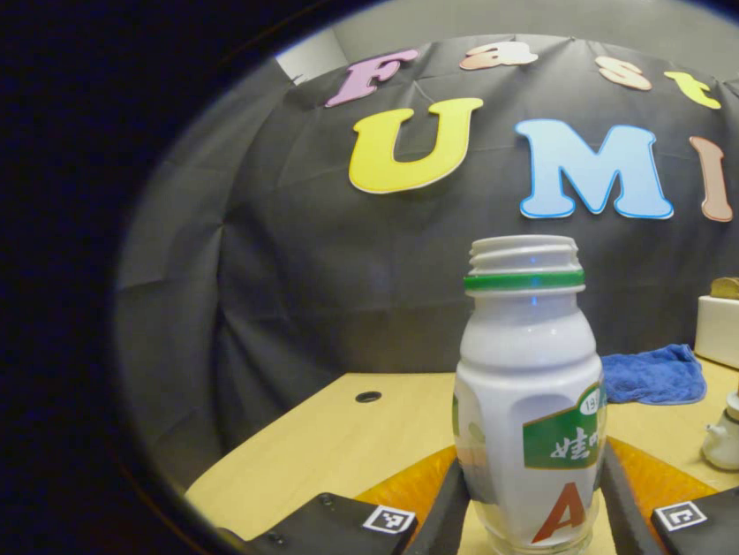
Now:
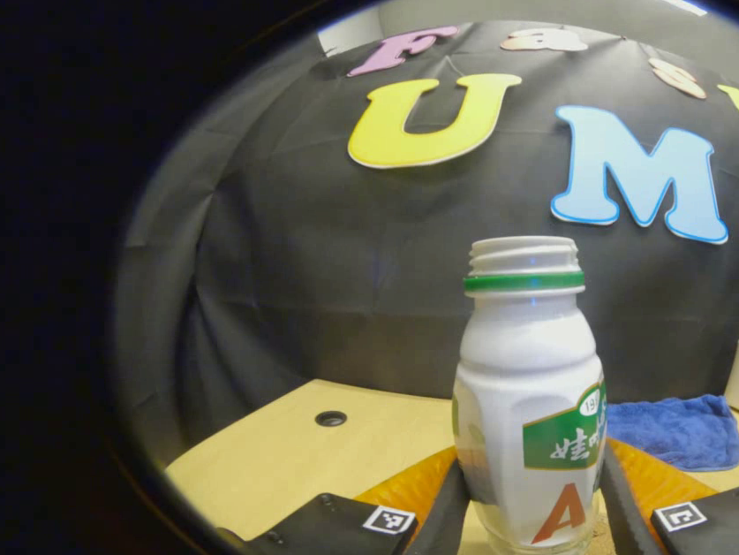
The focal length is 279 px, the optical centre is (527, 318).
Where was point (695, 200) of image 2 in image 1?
[640, 185]
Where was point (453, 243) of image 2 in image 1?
[450, 246]
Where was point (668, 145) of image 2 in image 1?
[613, 142]
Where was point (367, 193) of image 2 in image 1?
[374, 214]
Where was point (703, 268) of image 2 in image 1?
[655, 240]
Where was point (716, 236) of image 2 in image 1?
[662, 212]
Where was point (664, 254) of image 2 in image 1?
[617, 233]
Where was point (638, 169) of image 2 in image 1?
[588, 167]
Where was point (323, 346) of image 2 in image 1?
[352, 343]
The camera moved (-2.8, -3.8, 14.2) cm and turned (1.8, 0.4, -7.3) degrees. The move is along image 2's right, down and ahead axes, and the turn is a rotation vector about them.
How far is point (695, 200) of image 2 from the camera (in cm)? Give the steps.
Match in image 1: (640, 185)
Lens distortion: too large to triangulate
Depth by eye ≈ 46.3 cm
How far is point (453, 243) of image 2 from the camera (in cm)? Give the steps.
Match in image 1: (450, 246)
Lens distortion: too large to triangulate
Depth by eye ≈ 46.5 cm
